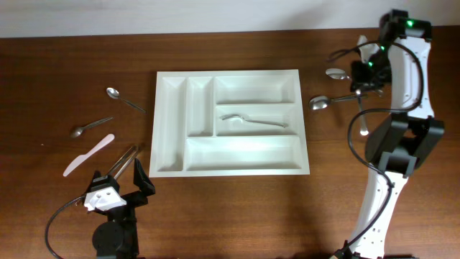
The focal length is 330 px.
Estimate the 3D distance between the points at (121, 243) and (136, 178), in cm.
15.2
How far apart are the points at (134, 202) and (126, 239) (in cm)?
11.5
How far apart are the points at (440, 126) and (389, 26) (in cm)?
23.6
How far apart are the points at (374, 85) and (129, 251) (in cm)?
68.4
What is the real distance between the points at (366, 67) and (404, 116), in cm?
27.0
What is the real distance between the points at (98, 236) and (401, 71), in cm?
64.0
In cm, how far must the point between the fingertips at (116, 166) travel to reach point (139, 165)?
5.5
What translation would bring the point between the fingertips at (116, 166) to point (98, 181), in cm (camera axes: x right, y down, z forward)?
-4.3, 3.5, -0.2
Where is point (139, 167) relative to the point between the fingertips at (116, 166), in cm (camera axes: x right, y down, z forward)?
5.6, 0.1, -0.9
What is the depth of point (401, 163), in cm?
62.2
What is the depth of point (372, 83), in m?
0.819
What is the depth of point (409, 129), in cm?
62.1
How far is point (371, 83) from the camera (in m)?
0.818
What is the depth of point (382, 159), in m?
0.620
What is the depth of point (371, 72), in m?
0.794
